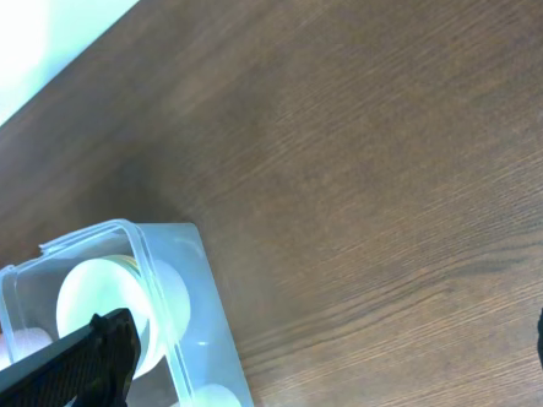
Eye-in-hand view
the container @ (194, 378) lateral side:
Left
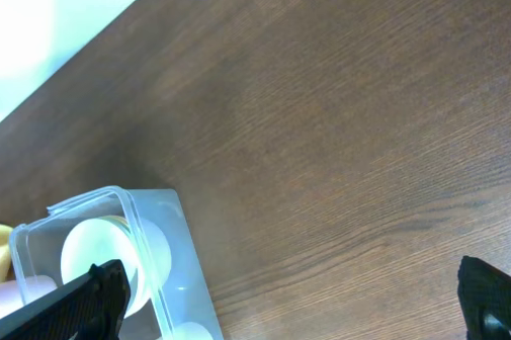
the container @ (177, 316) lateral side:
Left
